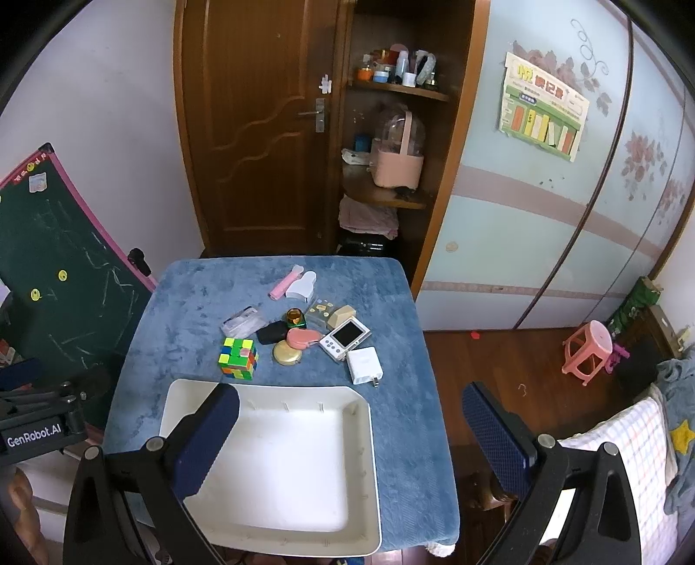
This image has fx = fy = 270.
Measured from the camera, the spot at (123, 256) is 22.3 in away.
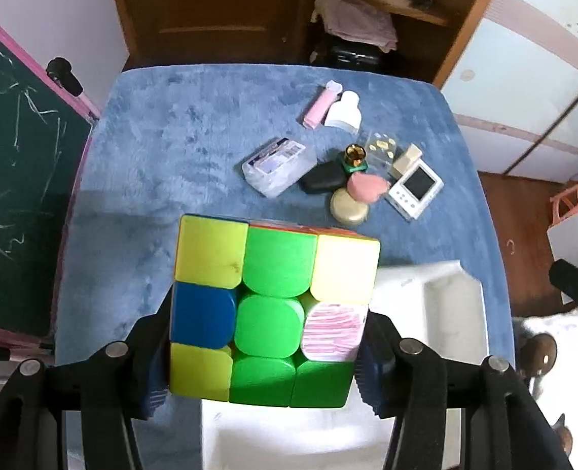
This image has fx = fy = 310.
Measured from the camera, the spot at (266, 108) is 18.2 in away.
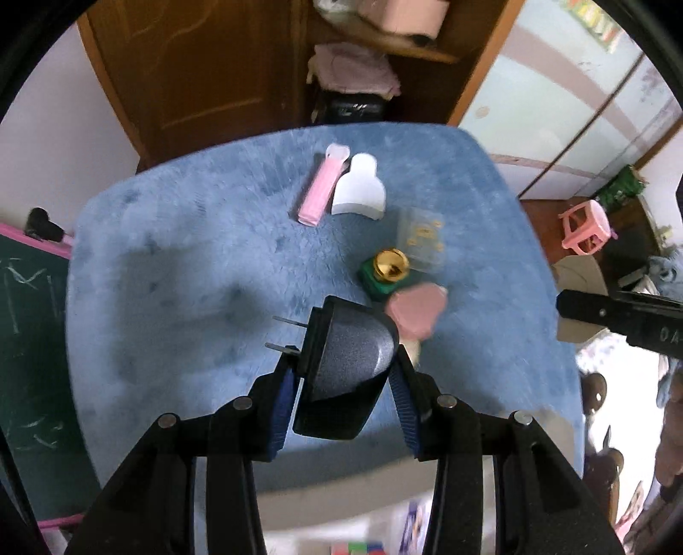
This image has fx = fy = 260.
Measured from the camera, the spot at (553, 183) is 41.1 in away.
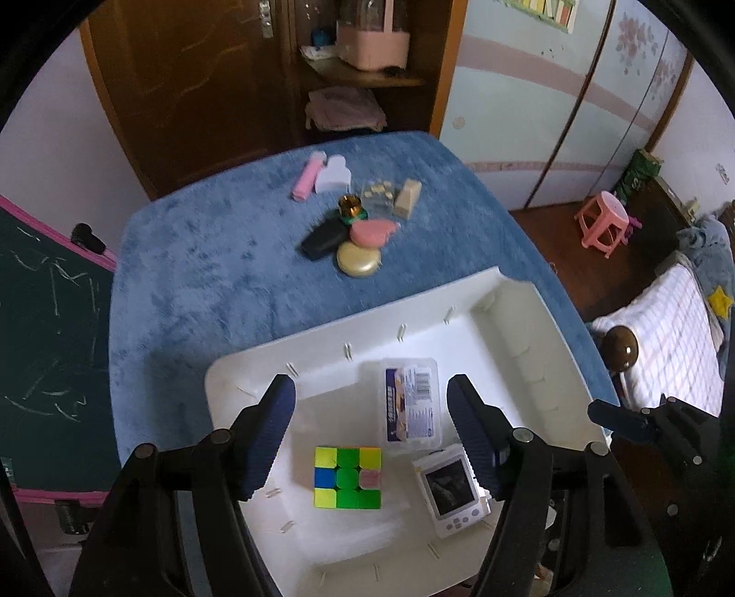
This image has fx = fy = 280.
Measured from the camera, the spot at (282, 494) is 8.7 in away.
